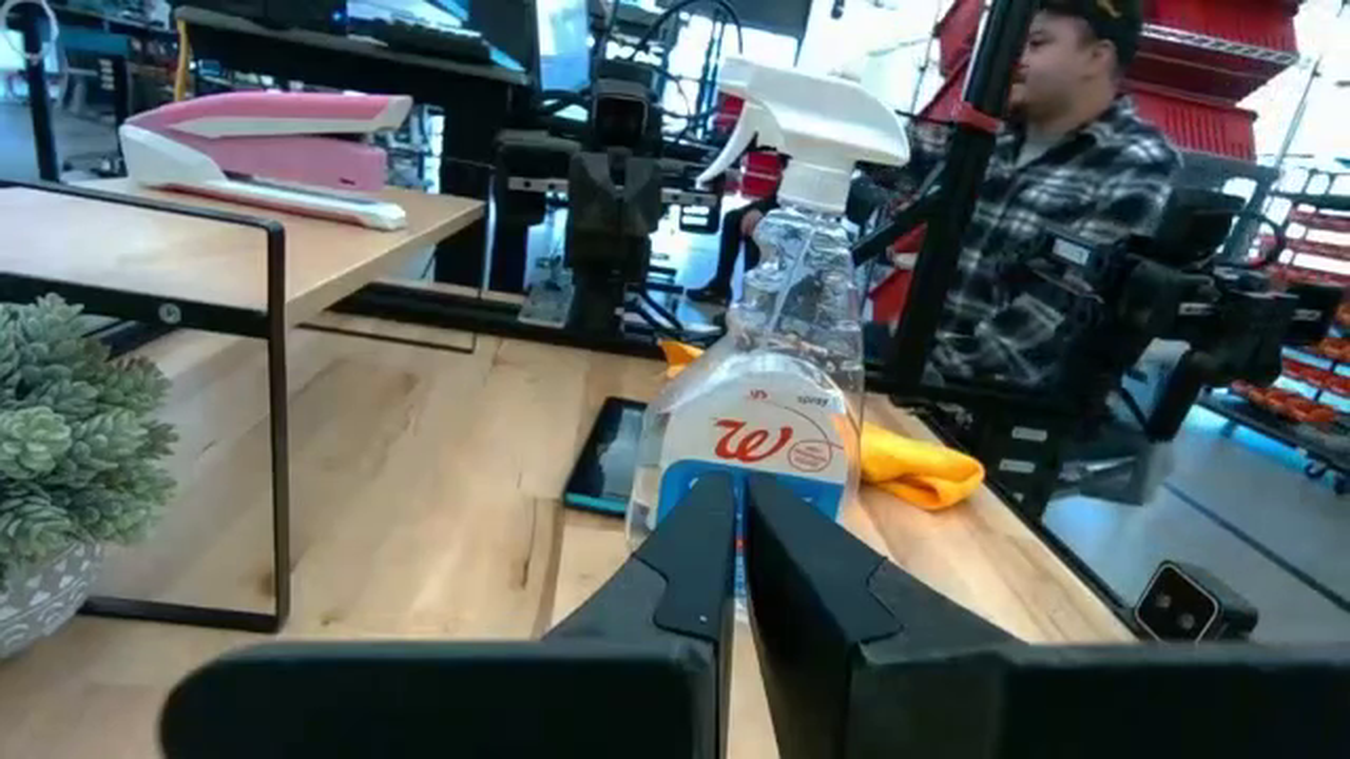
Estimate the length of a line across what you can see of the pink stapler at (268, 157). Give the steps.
Real size ≈ 16.4 cm
Edges: (122, 152), (385, 162)
Apparent size = √((385 − 122)² + (162 − 152)²) = 263 px
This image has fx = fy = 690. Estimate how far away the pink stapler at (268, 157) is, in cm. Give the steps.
Depth = focal length × real size ÷ apparent size = 690 × 16.4 ÷ 263 = 43.0 cm
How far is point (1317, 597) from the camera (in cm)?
186.2
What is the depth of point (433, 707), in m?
0.035
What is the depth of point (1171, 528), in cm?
212.2
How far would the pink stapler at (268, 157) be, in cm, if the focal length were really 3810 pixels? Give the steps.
Depth = focal length × real size ÷ apparent size = 3810 × 16.4 ÷ 263 = 237.6 cm
